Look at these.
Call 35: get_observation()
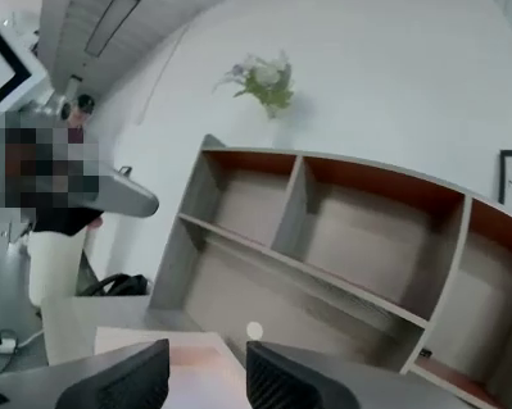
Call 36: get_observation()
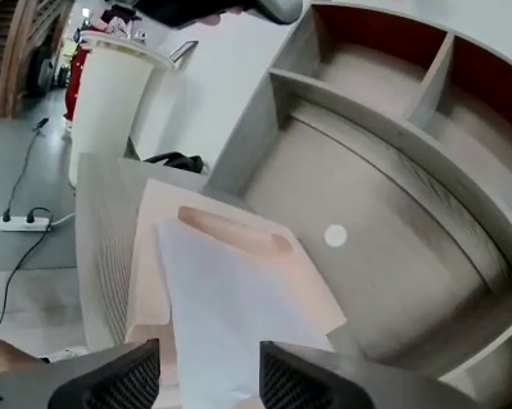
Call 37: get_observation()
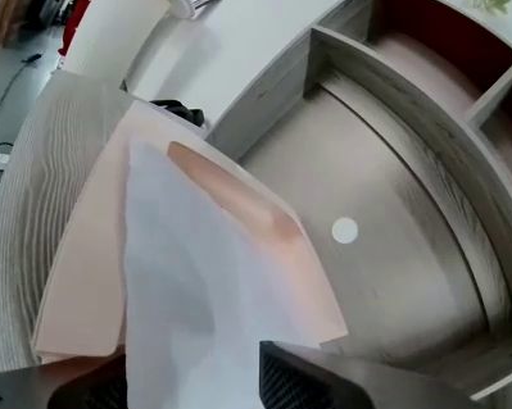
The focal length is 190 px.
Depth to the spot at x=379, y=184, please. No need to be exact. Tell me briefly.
That's 37 cm.

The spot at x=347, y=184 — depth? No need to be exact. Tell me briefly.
I'd estimate 40 cm.

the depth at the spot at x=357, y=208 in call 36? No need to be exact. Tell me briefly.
It's 42 cm away.

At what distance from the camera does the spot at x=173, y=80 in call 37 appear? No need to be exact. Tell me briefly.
That's 87 cm.

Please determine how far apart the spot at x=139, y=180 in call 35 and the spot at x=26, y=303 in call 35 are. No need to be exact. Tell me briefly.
Around 99 cm.

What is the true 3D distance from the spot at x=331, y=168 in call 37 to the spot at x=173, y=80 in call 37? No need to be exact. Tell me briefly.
Best guess: 90 cm.

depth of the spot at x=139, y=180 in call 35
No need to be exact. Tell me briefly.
Close to 104 cm.

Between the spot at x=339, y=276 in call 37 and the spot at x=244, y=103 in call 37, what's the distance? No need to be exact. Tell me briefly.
About 42 cm, straight-line.

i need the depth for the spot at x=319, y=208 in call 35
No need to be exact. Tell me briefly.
Estimated at 50 cm.

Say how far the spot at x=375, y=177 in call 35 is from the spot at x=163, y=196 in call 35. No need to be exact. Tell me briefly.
Around 81 cm, point to point.

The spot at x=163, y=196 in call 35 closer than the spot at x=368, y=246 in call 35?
No.

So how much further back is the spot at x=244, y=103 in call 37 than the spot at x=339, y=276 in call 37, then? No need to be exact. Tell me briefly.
by 7 cm

